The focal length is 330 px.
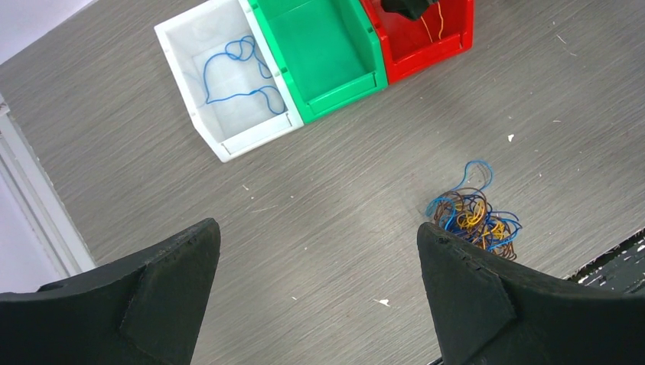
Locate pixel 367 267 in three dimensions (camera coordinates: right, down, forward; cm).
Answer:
(6.1, 11.5, 44.7)

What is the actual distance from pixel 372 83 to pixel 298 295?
0.300 metres

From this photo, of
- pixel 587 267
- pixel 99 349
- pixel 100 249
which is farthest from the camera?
pixel 100 249

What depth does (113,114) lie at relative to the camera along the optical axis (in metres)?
0.488

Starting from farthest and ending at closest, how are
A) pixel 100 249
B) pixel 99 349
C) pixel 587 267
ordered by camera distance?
1. pixel 100 249
2. pixel 587 267
3. pixel 99 349

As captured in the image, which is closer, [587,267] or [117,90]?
[587,267]

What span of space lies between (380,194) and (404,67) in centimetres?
16.8

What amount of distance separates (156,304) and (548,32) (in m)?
0.563

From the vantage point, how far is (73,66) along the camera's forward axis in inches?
19.61

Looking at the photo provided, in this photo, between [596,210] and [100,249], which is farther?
[100,249]

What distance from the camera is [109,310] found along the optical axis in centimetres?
7.2

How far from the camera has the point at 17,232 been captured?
0.503 meters

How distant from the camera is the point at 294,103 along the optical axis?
41.2 centimetres

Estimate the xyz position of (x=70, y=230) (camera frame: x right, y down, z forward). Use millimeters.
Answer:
(-372, 71, 483)

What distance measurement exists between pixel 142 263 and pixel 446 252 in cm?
9.4

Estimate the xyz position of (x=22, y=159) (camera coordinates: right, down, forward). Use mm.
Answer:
(-461, -35, 504)

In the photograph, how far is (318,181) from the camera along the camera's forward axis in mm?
460

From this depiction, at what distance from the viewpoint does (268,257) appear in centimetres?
45.7

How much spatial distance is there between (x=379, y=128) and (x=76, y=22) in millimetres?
489

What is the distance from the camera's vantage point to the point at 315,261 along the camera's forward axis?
1.485 ft

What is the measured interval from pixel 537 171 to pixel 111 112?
61.1 cm

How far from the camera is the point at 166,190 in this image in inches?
18.65

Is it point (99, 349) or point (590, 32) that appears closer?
point (99, 349)
